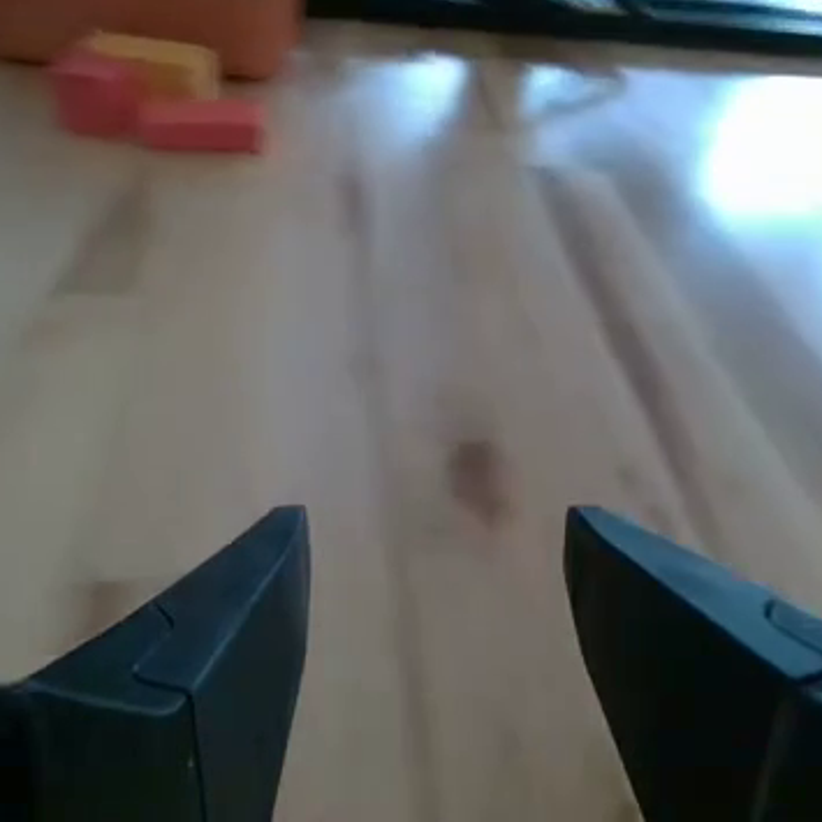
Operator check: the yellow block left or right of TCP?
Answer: Left
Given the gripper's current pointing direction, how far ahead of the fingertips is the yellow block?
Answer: Around 326 millimeters
